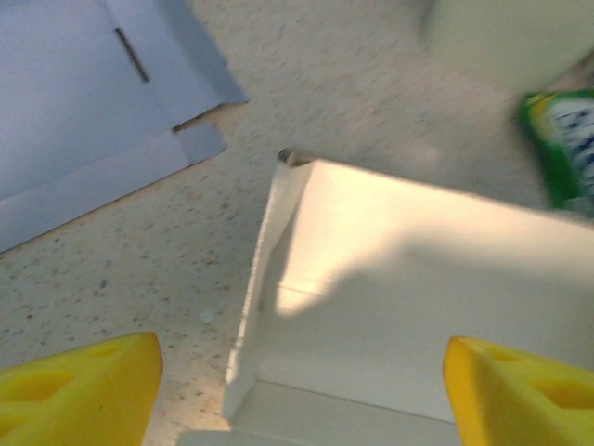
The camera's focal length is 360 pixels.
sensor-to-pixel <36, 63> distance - 23.8 cm.
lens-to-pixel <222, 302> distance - 21.5 cm.
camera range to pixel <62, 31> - 24.7 cm.
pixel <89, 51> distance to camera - 24.7 cm.
